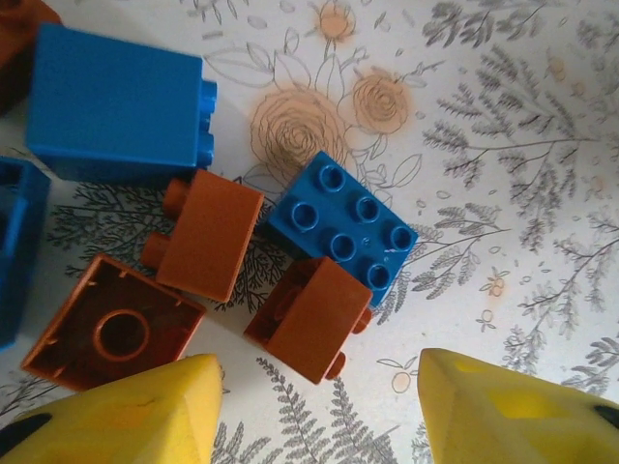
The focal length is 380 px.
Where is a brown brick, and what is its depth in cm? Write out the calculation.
Position in the image: (309, 317)
Opposite edges: (281, 360), (344, 270)
Size in pixels = √((344 - 281)² + (360 - 270)²) = 110 px
Real size ≈ 3.1 cm
Distance = focal length × real size / size in pixels = 380 × 3.1 / 110 = 10.7 cm
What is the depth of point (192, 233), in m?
0.097
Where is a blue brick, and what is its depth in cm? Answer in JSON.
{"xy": [343, 222], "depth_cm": 12.6}
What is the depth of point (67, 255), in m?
0.113
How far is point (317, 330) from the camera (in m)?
0.106
